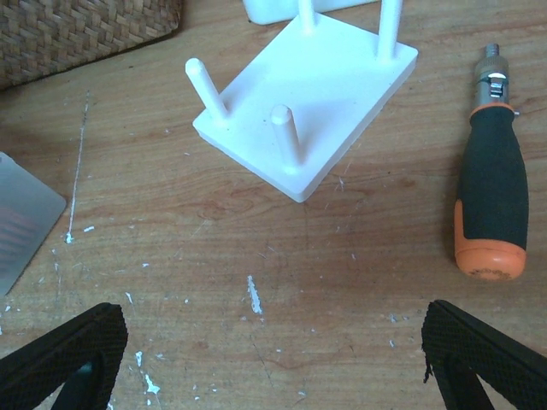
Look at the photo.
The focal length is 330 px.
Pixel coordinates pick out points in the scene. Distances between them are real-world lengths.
Can you measure the spot at pixel (273, 299) to the spot at pixel (423, 62)?
=> 23.1 cm
In terms of depth, which comes first from the camera: the spot at pixel (537, 289) or the spot at pixel (423, 62)?
=> the spot at pixel (537, 289)
If you stretched a string from the spot at pixel (61, 77) straight to the spot at pixel (15, 258), how long would it be?
=> 22.0 cm
Which of the spot at pixel (61, 77) and the spot at pixel (233, 164) is at the front, depth-wise?
=> the spot at pixel (233, 164)
Check which of the spot at pixel (273, 299) and the spot at pixel (15, 258) is farther from the camera.
=> the spot at pixel (15, 258)
What's the range from the camera to the spot at pixel (191, 166)?
=> 28.6 cm
Between the spot at pixel (233, 164) and the spot at pixel (191, 166), what's the distance?
=> 3.8 cm
